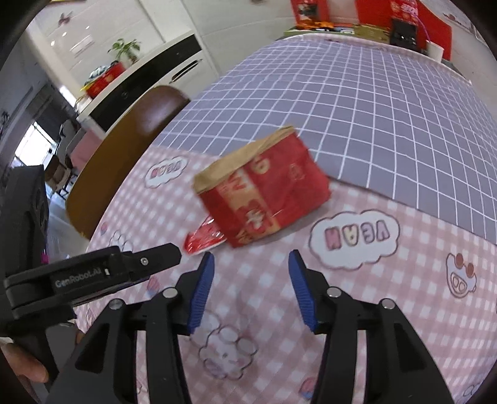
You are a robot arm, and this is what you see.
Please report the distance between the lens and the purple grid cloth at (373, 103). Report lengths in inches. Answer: 9.4
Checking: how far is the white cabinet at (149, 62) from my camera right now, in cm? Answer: 76.1
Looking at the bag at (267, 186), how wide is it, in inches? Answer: 4.6
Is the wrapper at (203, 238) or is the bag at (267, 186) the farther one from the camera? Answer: wrapper
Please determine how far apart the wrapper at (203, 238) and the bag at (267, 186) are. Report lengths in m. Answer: 0.094
